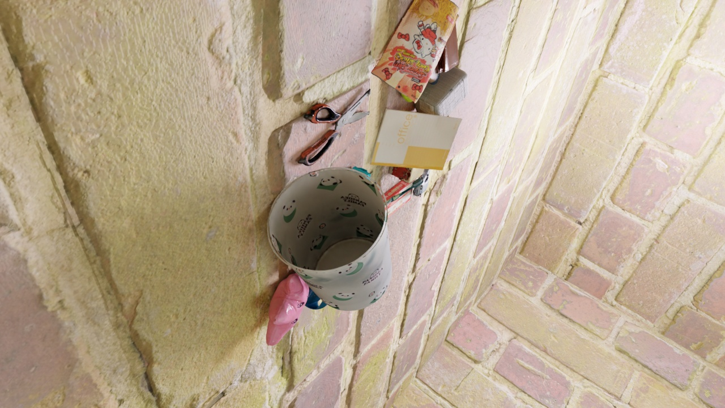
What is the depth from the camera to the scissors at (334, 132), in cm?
103.2
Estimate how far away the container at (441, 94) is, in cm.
127.0
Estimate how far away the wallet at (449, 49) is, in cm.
117.5
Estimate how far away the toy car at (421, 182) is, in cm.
150.4
